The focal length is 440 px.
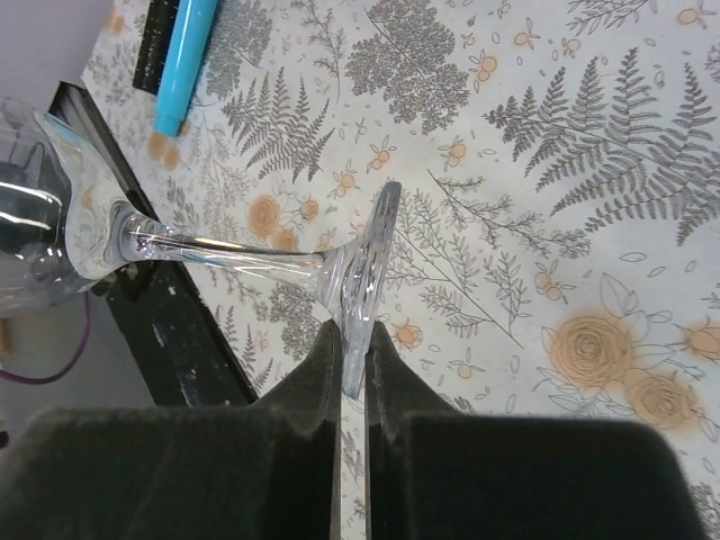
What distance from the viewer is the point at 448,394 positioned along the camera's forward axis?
29.7 centimetres

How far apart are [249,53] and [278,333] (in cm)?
28.0

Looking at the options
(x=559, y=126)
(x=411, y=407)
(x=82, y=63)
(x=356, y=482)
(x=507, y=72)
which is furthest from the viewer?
(x=82, y=63)

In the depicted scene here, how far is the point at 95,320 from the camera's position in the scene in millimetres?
580

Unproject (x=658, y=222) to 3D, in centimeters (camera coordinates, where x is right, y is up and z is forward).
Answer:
(16.1, 2.8, 23.6)

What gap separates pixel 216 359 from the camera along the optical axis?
439mm

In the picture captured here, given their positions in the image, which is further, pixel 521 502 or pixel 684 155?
pixel 684 155

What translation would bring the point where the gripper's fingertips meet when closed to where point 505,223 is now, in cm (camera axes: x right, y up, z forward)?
(9.4, 5.2, 13.3)

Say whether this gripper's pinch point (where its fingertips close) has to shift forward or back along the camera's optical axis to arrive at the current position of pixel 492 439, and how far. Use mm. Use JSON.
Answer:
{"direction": "back", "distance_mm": 116}

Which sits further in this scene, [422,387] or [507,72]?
[507,72]

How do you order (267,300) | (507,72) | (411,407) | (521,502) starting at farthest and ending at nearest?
1. (267,300)
2. (507,72)
3. (411,407)
4. (521,502)

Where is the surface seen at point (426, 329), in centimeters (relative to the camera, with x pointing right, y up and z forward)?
(4.6, -3.8, 30.8)

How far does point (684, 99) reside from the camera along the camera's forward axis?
23.3 centimetres

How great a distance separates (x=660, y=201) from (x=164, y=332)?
46.8 cm

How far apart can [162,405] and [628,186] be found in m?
0.474

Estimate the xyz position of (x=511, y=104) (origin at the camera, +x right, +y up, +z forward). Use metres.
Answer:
(0.098, 0.111, 0.285)

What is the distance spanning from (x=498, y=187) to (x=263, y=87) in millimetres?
258

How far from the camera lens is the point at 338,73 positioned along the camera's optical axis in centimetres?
37.0

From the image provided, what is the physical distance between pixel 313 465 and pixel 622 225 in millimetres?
254

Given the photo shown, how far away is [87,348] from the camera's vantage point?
1.930 ft

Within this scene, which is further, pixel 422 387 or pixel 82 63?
pixel 82 63

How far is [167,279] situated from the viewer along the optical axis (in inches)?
19.64

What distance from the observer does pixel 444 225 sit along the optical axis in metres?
0.306

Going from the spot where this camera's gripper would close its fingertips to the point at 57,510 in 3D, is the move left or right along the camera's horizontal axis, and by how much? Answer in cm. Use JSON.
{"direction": "left", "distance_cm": 1.9}

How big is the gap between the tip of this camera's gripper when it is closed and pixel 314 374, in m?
0.053

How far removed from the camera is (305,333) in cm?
37.1

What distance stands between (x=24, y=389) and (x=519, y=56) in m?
0.825
